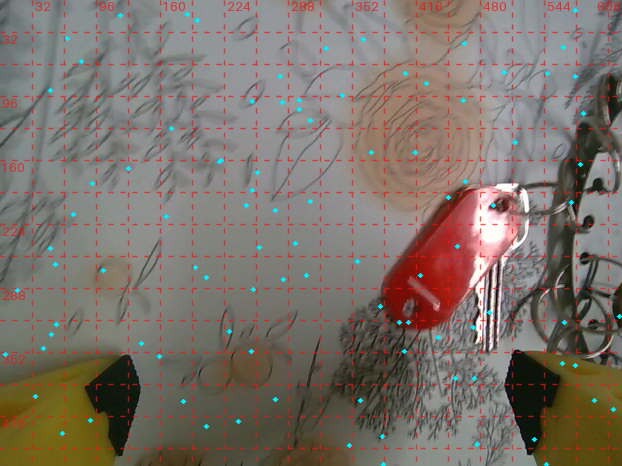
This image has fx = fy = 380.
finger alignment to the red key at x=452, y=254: right by 38 millimetres; up by 18 millimetres
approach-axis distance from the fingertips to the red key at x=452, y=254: 27 millimetres
